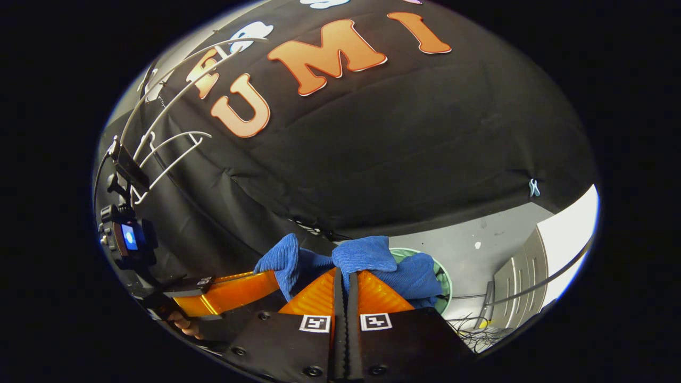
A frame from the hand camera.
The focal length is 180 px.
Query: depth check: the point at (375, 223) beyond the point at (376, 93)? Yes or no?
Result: Yes
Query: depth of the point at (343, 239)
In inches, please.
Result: 53.1
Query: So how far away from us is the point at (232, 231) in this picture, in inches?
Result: 33.0
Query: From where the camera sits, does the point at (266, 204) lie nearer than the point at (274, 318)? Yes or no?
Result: No
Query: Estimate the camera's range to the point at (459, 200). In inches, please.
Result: 33.5
